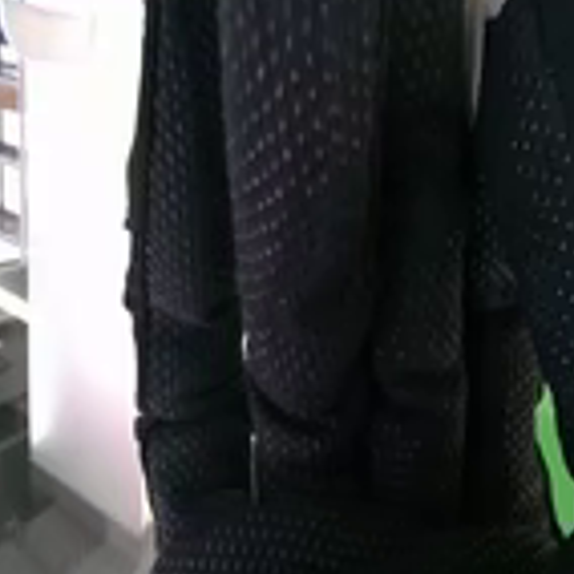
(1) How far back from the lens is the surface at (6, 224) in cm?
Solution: 412 cm
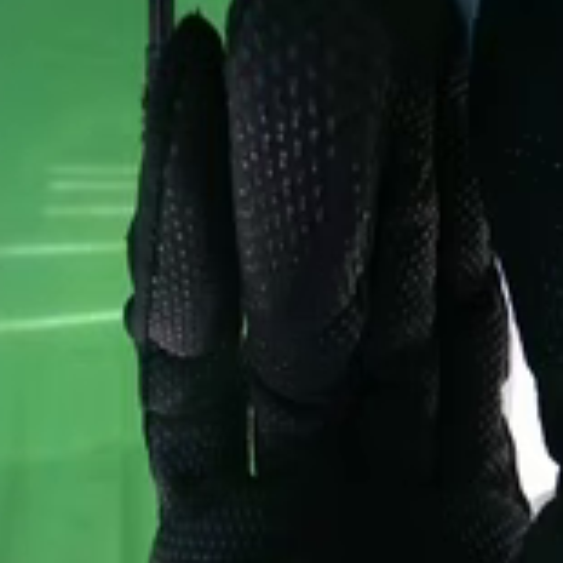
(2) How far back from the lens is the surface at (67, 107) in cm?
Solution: 107 cm
